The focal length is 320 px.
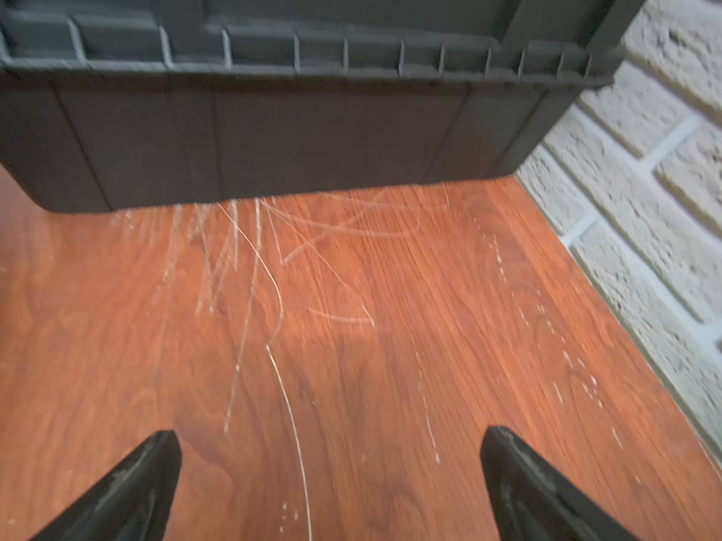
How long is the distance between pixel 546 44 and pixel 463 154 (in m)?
0.085

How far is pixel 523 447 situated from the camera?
0.092m

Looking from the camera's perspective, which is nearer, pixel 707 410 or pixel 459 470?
pixel 459 470

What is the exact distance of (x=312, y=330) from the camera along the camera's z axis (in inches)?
7.56

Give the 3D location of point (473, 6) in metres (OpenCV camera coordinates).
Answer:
(0.056, -0.125, 0.167)

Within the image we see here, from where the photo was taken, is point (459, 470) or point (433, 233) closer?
point (459, 470)

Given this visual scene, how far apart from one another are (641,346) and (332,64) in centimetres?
31.7

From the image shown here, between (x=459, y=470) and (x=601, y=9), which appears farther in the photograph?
(x=601, y=9)

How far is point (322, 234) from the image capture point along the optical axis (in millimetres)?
234

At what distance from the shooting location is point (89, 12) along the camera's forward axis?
0.116 metres

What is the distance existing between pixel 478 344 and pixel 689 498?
0.456ft

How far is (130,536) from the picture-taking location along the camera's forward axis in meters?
0.070

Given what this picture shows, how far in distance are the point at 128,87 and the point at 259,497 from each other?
0.602 feet

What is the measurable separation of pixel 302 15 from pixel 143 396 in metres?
0.182

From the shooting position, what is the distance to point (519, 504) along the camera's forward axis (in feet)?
0.282

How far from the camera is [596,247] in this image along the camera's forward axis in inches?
12.14

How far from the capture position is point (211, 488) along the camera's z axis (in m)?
0.138

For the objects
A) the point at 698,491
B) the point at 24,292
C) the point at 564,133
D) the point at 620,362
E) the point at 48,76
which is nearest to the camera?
the point at 48,76

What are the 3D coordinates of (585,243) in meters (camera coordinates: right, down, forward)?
(0.208, -0.024, 0.315)

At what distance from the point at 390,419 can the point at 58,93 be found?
0.215m

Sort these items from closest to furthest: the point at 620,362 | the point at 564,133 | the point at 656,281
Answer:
the point at 620,362 → the point at 656,281 → the point at 564,133

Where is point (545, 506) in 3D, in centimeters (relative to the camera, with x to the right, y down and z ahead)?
(4.1, 5.0, 7.6)

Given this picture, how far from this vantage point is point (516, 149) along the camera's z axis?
0.965 ft
